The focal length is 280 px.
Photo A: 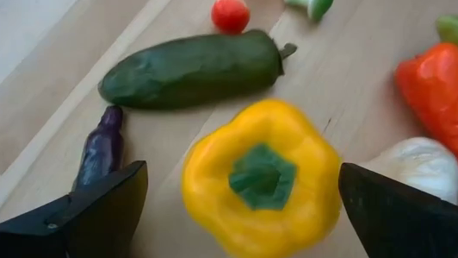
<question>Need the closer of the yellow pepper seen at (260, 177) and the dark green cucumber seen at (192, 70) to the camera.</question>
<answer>yellow pepper</answer>
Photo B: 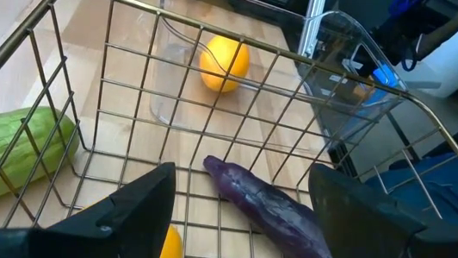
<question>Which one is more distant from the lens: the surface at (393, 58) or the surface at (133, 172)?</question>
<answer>surface at (393, 58)</answer>
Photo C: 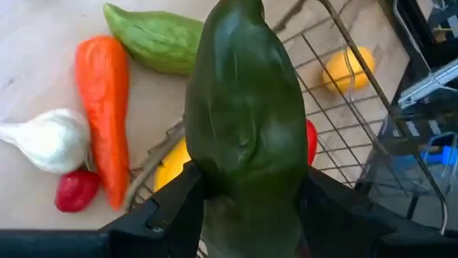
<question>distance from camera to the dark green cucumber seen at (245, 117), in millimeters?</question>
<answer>83</answer>
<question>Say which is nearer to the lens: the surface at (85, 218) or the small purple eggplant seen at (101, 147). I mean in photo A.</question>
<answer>surface at (85, 218)</answer>
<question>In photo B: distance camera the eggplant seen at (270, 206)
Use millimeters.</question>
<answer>233</answer>
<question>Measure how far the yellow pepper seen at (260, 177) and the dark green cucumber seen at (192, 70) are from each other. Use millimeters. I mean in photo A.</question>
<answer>88</answer>
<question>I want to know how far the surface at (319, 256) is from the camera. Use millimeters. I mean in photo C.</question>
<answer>76</answer>
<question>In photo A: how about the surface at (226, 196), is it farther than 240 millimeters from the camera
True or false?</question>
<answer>False</answer>
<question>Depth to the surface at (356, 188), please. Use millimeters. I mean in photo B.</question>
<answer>84</answer>
